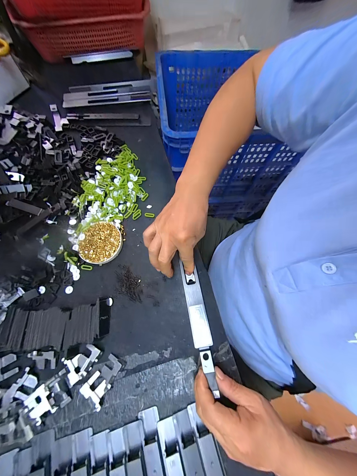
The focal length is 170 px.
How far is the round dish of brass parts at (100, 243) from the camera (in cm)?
29.8
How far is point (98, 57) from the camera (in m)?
0.49
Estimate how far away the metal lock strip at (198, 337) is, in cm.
23.8
